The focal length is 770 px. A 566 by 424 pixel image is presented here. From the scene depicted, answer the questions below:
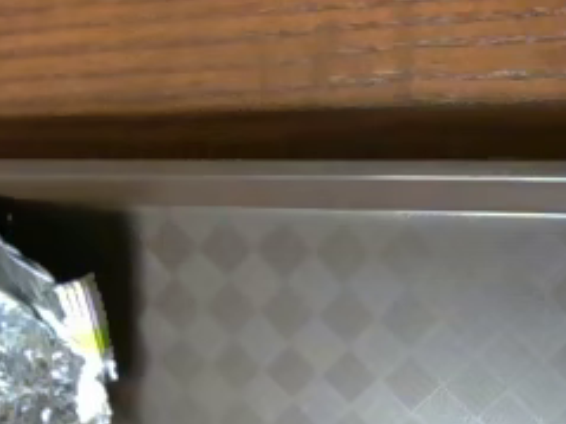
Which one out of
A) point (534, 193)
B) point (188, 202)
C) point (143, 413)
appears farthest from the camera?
point (143, 413)

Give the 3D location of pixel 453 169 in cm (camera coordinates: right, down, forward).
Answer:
(4.1, -1.0, 18.1)

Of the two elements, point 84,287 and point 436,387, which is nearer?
point 436,387

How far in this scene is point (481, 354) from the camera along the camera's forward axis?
0.194m

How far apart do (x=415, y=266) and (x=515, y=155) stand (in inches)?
1.51

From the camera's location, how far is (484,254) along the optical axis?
7.45 inches

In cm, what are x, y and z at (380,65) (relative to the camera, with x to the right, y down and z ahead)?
(2.5, -3.7, 19.5)

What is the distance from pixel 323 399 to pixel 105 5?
12.6cm

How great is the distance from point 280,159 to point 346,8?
43mm

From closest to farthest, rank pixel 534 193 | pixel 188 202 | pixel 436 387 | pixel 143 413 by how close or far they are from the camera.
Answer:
1. pixel 534 193
2. pixel 436 387
3. pixel 188 202
4. pixel 143 413

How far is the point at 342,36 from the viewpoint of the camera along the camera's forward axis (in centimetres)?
19.8

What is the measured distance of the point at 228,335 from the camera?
8.89 inches

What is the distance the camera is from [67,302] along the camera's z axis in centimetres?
22.5

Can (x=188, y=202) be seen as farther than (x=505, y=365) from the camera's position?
Yes

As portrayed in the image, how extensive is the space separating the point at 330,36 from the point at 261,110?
27 millimetres

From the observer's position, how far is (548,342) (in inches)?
7.31

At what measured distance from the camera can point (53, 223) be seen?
24.4cm

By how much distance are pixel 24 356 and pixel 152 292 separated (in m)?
0.041

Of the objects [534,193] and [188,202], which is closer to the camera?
[534,193]

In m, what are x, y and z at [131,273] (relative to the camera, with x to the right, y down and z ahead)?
(-0.044, 0.019, 0.236)

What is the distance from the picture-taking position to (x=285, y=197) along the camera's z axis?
0.210m

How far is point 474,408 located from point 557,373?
0.97 inches

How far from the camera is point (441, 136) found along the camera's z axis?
0.191 metres
